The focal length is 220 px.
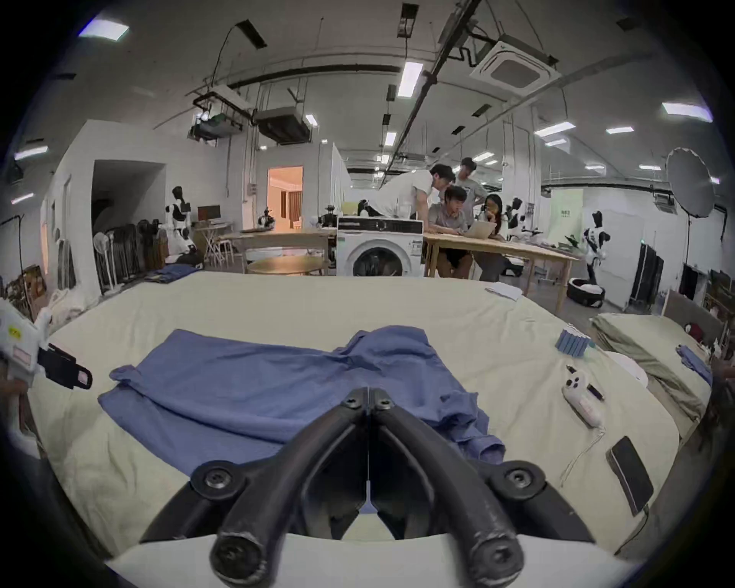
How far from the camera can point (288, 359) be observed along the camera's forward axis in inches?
14.95

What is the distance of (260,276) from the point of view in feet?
3.165

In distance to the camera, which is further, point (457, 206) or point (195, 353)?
point (457, 206)

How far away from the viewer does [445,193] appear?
202.5 cm

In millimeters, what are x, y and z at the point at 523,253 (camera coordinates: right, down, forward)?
(1270, -333, 1458)

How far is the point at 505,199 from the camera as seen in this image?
5.283 metres

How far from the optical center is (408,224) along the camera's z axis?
1391 millimetres

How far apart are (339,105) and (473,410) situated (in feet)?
28.038

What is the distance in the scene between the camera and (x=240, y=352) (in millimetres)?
382

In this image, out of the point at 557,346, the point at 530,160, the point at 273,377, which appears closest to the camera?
the point at 273,377

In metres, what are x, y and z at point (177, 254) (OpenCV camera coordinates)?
(-3.315, -0.689, 2.817)

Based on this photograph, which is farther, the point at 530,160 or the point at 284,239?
the point at 530,160

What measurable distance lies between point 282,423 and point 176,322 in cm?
49.0

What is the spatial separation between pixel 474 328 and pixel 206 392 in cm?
62.8

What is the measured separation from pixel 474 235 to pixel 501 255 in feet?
1.839

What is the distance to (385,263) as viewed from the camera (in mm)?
1515

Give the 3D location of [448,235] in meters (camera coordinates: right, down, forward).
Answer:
(0.677, -0.488, 1.694)

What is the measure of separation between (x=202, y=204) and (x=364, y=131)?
625.2 centimetres

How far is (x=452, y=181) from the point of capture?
1801 millimetres

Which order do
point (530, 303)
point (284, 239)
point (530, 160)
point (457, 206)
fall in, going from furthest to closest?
1. point (530, 160)
2. point (457, 206)
3. point (284, 239)
4. point (530, 303)

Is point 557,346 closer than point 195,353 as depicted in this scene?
No

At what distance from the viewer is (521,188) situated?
15.754 feet

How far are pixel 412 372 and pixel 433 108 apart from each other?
28.371ft
